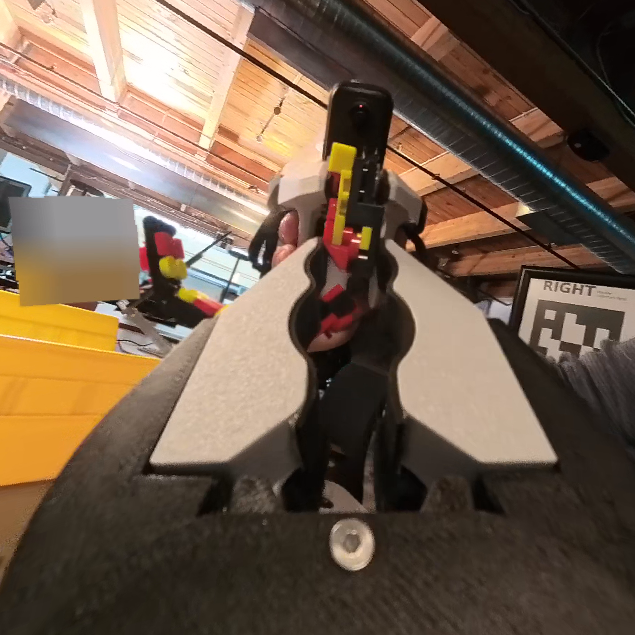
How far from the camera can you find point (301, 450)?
0.245 ft

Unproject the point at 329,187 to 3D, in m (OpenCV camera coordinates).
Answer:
(0.005, -0.046, 0.132)

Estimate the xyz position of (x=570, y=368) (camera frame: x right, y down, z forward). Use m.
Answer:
(0.261, 0.051, 0.375)

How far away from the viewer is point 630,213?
12.835ft

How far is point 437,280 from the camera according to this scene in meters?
0.107

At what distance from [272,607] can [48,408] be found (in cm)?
30.7

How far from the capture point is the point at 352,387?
1207mm

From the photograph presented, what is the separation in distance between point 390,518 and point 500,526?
1.5cm

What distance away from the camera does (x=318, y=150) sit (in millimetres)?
4283

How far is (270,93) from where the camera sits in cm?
436.0

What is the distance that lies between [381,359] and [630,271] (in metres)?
4.866

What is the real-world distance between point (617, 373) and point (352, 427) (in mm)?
835

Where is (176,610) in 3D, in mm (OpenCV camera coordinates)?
(-16, 33, 50)

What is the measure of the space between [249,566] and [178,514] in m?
0.015

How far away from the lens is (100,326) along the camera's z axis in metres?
0.515

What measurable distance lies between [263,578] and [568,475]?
4.8 centimetres

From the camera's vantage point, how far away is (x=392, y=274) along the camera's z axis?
116 millimetres

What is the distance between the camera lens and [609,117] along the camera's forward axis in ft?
7.868
